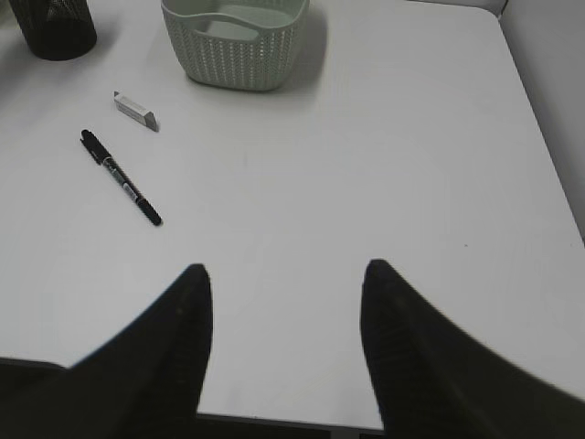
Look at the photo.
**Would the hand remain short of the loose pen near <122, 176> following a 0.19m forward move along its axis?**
Yep.

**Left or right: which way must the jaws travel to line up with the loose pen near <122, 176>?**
Left.

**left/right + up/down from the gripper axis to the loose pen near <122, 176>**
Left: 0.149m; down: 0.075m.

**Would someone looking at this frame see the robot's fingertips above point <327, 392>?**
Yep.

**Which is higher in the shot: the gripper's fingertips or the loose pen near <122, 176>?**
The loose pen near <122, 176>.

